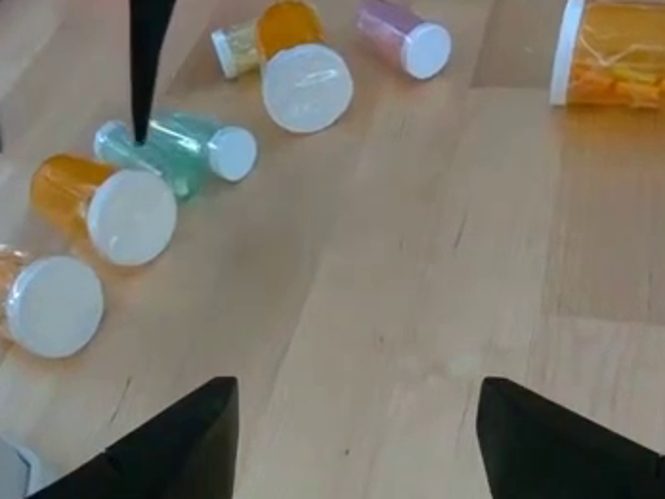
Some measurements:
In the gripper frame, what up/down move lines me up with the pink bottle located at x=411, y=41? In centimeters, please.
up 7.7

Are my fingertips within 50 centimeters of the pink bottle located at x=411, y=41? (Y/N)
Y

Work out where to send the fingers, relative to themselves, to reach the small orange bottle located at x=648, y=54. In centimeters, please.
right 13.7, up 6.8 and forward 18.6

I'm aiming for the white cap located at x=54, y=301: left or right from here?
left

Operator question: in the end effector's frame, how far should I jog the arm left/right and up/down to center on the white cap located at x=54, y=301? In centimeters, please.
left 11.9 and down 3.5

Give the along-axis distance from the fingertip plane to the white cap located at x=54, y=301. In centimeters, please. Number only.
16.1

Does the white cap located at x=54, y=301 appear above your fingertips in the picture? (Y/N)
Y

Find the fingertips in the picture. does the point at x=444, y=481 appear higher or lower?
lower

